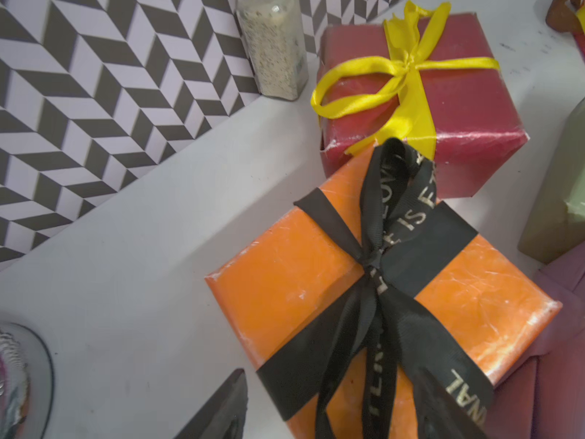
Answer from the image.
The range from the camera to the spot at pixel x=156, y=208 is 27.9 cm.
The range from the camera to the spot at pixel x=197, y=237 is 25.4 cm.
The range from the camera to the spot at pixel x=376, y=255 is 12.0 cm.
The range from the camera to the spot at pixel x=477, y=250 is 12.3 cm.
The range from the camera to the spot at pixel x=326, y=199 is 14.9 cm.
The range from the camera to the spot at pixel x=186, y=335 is 21.2 cm.
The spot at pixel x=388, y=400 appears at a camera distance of 9.7 cm.
